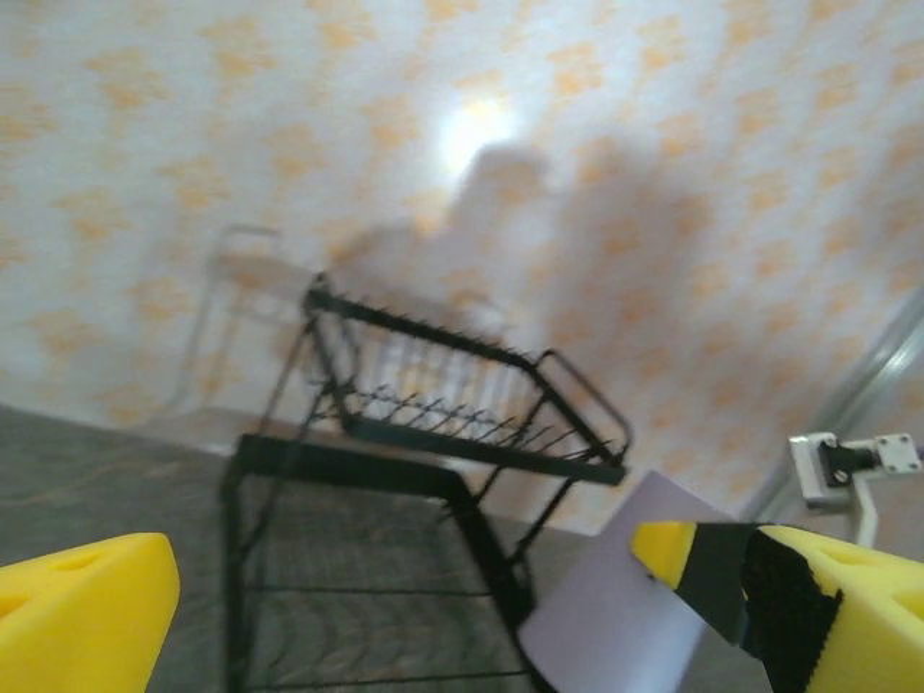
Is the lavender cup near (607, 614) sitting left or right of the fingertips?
Going by the photo, right.
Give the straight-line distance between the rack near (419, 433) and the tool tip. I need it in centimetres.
29.6 cm away.
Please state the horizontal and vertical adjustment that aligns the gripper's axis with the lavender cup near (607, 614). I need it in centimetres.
You'd move 7.9 cm to the right and 19.2 cm down.
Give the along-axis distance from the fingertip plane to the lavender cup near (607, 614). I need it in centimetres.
Roughly 14.5 cm ahead of the tips.
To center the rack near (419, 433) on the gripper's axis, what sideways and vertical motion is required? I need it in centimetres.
In the gripper frame, pointing the fingers straight at the rack near (419, 433) calls for a shift of 2.9 cm to the left and 14.9 cm down.
